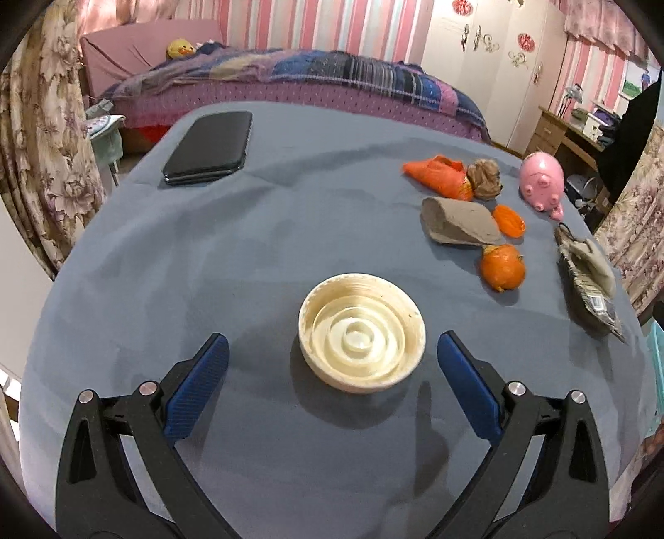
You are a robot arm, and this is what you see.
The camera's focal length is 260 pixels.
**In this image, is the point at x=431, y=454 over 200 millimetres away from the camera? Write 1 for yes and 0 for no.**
0

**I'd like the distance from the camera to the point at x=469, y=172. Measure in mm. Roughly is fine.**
247 millimetres

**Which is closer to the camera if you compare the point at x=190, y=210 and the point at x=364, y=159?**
The point at x=190, y=210

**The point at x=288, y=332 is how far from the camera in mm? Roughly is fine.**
124 millimetres

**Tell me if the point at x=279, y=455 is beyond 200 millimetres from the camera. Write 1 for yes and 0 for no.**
0

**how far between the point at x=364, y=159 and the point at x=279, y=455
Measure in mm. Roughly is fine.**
262 millimetres

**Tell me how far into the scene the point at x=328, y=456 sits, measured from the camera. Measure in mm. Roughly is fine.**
87 millimetres

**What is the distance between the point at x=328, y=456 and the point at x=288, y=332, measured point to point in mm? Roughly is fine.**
64 millimetres

